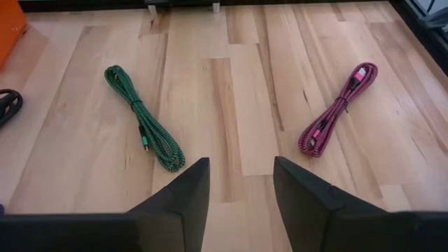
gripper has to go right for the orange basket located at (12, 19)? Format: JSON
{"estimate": false}
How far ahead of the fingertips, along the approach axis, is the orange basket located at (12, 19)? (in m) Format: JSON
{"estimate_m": 0.277}
